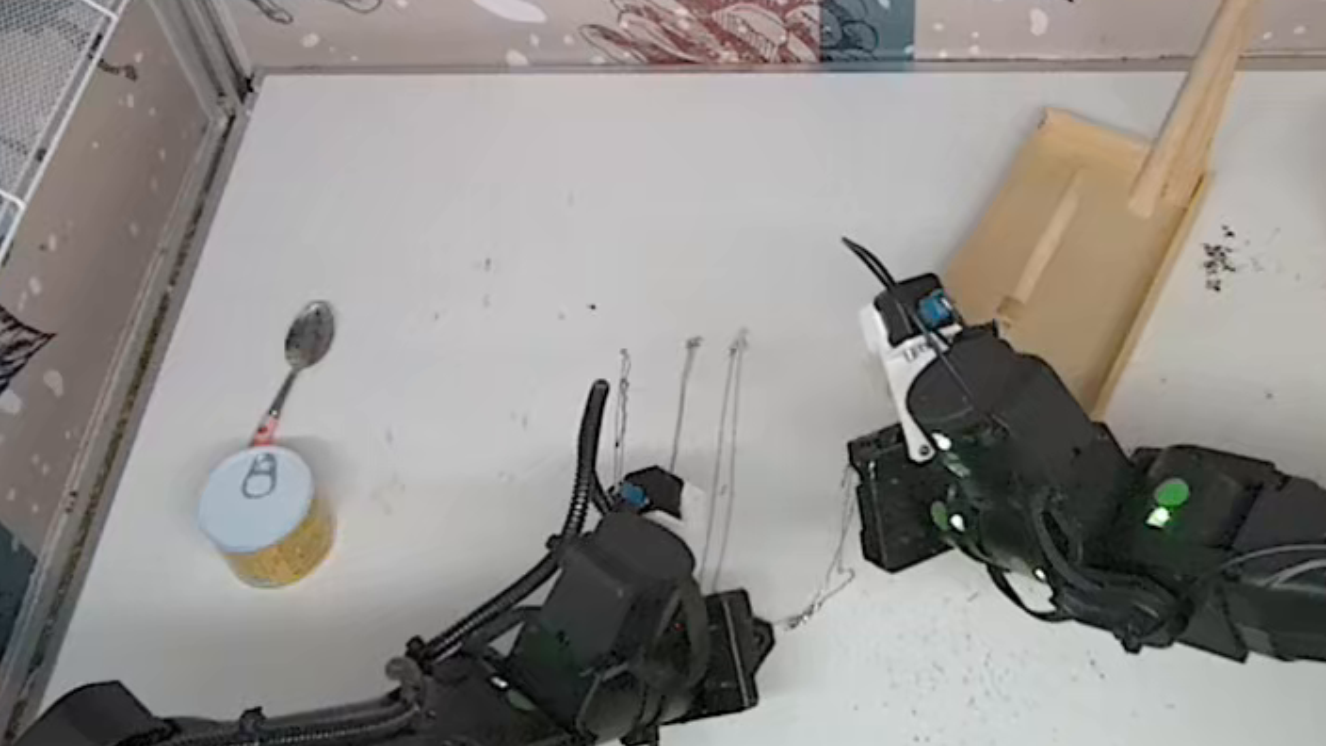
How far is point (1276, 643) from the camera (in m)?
0.559
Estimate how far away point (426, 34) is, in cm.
124.7
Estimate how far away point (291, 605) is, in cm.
90.8
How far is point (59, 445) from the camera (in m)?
1.032
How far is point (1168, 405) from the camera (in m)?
1.028
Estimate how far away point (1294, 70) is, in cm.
125.6
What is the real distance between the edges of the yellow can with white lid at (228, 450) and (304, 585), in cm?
10.3
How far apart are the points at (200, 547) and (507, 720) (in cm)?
36.2
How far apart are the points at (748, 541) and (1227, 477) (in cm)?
44.1
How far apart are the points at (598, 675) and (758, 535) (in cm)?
27.7
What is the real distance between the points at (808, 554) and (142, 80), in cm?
69.0
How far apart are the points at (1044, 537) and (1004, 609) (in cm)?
33.0
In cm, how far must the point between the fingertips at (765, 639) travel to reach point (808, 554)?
7.0
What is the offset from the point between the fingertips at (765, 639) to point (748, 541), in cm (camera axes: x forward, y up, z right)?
6.8, 4.6, -1.4
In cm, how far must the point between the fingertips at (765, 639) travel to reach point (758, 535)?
8.4
